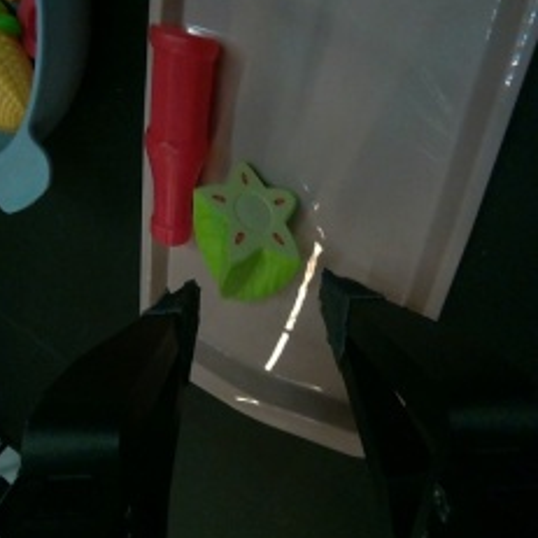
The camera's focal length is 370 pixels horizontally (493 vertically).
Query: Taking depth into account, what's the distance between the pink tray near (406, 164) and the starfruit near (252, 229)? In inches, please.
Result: 3 inches.
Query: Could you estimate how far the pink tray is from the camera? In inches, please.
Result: 6 inches.
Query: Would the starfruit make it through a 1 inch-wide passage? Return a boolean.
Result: False
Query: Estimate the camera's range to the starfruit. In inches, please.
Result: 6 inches.
